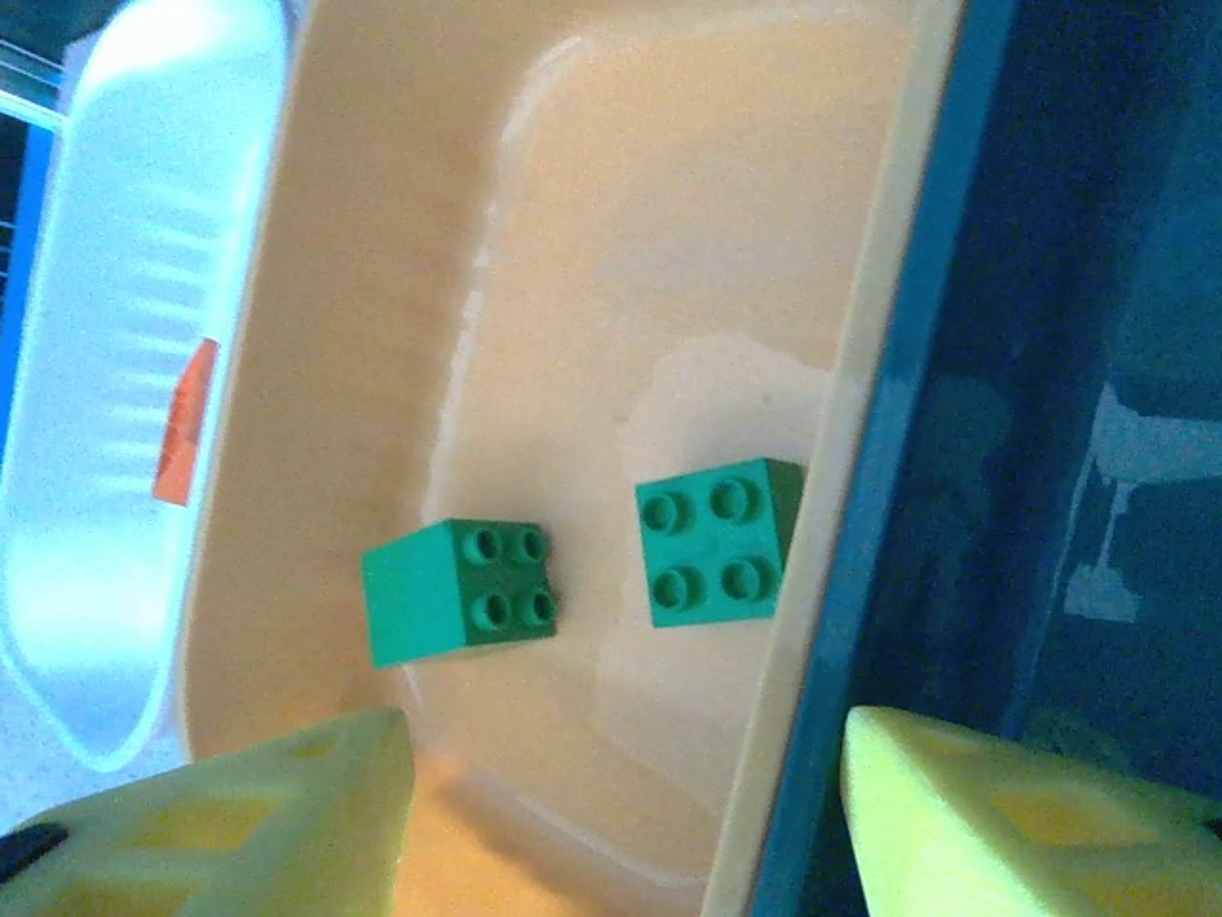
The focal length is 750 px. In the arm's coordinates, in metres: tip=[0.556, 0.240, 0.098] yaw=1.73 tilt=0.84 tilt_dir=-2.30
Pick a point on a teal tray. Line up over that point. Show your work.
Teal tray: at (1070, 383)
Spot straight below the gripper: (835, 679)
Error right in the picture ≈ 0.048 m
Error up in the picture ≈ 0.053 m
Picture right, in the arm's axes = (cos(yaw), sin(yaw)) = (cos(1.73), sin(1.73)) = (-0.159, 0.987)
Picture up, in the arm's axes = (-sin(yaw), cos(yaw)) = (-0.987, -0.159)
Move = error right × picture right + error up × picture up = 0.048 × (-0.159, 0.987) + 0.053 × (-0.987, -0.159) = (-0.060, 0.039) m
Goal = tip + move = (0.556, 0.240) + (-0.060, 0.039) = (0.496, 0.279) m
Distance to move = √((-0.060)² + 0.039²) = 0.072 m
Lined up to begin with (within 0.02 m)? 0.072 ≥ 0.02, so no
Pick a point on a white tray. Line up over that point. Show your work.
White tray: at (115, 383)
Spot straight below the gripper: (835, 679)
Error right in the picture ≈ -0.289 m
Error up in the picture ≈ 0.105 m
Picture right, in the arm's axes = (cos(yaw), sin(yaw)) = (cos(1.73), sin(1.73)) = (-0.159, 0.987)
Picture up, in the arm's axes = (-sin(yaw), cos(yaw)) = (-0.987, -0.159)
Move = error right × picture right + error up × picture up = -0.289 × (-0.159, 0.987) + 0.105 × (-0.987, -0.159) = (-0.058, -0.302) m
Goal = tip + move = (0.556, 0.240) + (-0.058, -0.302) = (0.498, -0.062) m
Distance to move = √((-0.058)² + (-0.302)²) = 0.308 m
Lined up to begin with (within 0.02 m)? 0.308 ≥ 0.02, so no
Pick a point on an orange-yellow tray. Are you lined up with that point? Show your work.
Orange-yellow tray: at (631, 230)
Spot straight below the gripper: (835, 679)
Error right in the picture ≈ -0.047 m
Error up in the picture ≈ 0.112 m
Picture right, in the arm's axes = (cos(yaw), sin(yaw)) = (cos(1.73), sin(1.73)) = (-0.159, 0.987)
Picture up, in the arm's axes = (-sin(yaw), cos(yaw)) = (-0.987, -0.159)
Move = error right × picture right + error up × picture up = -0.047 × (-0.159, 0.987) + 0.112 × (-0.987, -0.159) = (-0.103, -0.064) m
Goal = tip + move = (0.556, 0.240) + (-0.103, -0.064) = (0.453, 0.176) m
Distance to move = √((-0.103)² + (-0.064)²) = 0.121 m
Lined up (within 0.02 m)? 0.121 ≥ 0.02, so no
